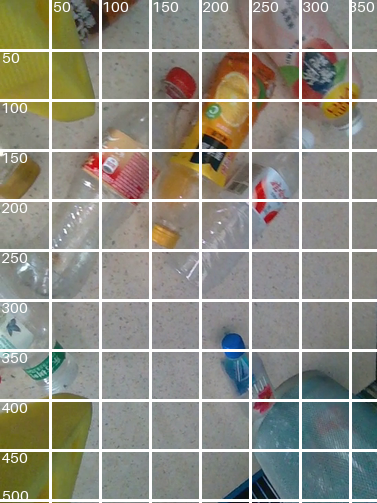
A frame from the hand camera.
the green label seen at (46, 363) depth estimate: 11.8 in.
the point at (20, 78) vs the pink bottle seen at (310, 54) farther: The pink bottle seen at (310, 54).
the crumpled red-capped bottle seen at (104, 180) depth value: 10.2 in.
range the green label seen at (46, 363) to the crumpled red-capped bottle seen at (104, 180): 7.4 in.
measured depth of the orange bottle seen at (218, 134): 11.6 in.
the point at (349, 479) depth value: 16.1 in.
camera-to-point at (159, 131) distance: 11.0 in.
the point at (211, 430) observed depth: 20.3 in.
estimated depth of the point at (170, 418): 18.2 in.
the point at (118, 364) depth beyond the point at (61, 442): 12.7 in.
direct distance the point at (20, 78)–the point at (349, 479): 21.7 in.
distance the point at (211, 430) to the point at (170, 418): 3.9 in.
